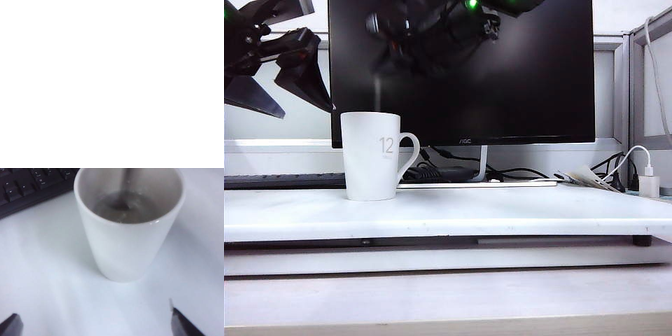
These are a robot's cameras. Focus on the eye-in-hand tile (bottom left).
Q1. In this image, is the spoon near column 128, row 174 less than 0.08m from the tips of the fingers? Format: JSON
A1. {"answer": false}

